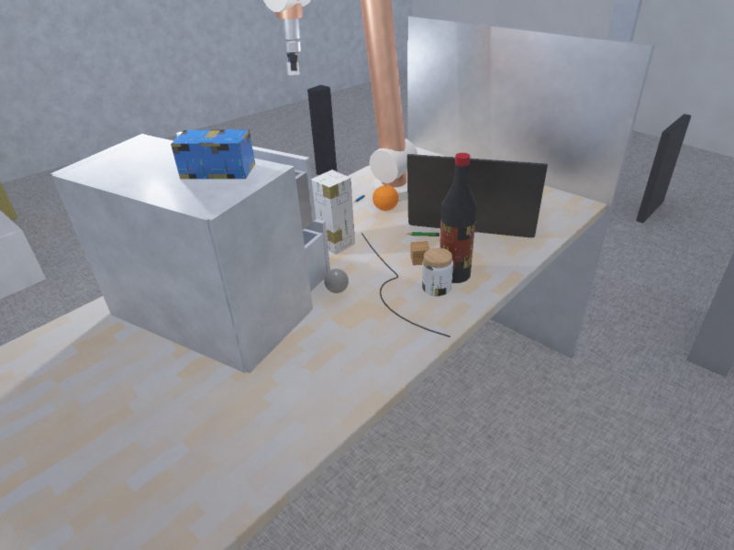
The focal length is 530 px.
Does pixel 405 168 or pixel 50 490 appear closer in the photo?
pixel 50 490

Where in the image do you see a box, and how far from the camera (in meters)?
[214, 154], 0.914 meters

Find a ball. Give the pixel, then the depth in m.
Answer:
(336, 280), 1.181 m

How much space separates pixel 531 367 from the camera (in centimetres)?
182.7

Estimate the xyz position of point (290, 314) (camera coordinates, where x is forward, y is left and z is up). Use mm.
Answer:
(1097, 160, -83)

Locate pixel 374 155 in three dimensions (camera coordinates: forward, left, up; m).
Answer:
(1.518, -0.022, 0.345)

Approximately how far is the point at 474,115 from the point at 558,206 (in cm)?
40.7

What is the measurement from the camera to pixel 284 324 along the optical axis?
3.569 feet

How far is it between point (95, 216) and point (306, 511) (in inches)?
36.98

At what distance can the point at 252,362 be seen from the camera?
1.022 meters

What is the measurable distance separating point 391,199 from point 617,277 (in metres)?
1.253

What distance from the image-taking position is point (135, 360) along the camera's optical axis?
3.494ft

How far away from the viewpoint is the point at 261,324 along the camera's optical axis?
101.4 cm

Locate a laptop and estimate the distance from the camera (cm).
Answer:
[492,190], 131.1 cm

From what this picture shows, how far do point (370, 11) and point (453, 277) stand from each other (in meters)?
0.699

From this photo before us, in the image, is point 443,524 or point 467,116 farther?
point 467,116

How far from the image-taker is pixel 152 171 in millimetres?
981

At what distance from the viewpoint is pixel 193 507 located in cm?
80.1

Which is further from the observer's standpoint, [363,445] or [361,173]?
[361,173]

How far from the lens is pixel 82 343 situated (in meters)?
1.114
